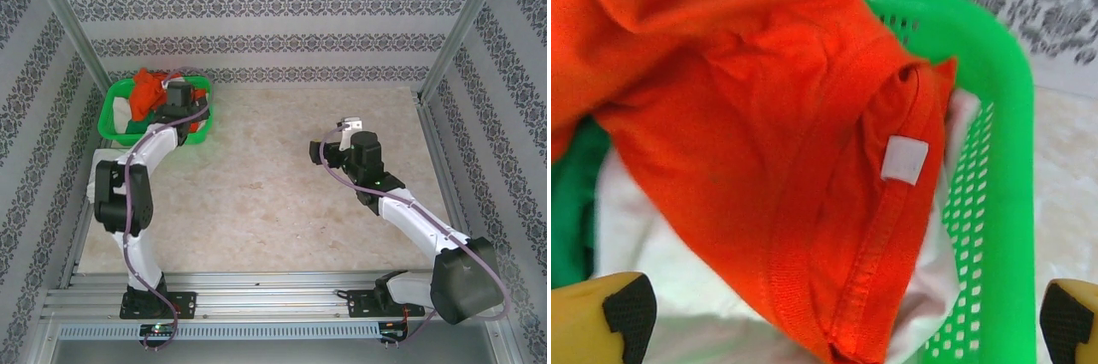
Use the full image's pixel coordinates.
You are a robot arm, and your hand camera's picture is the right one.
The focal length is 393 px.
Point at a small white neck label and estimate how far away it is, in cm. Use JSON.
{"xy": [906, 158], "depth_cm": 20.2}
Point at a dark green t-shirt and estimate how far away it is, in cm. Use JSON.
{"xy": [563, 210], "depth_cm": 16.1}
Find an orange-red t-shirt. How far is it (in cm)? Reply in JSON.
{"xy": [733, 109], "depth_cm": 18.9}
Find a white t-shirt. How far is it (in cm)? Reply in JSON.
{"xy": [683, 299], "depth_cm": 16.4}
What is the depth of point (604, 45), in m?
0.134
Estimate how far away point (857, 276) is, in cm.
18.2
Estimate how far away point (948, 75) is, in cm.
24.3
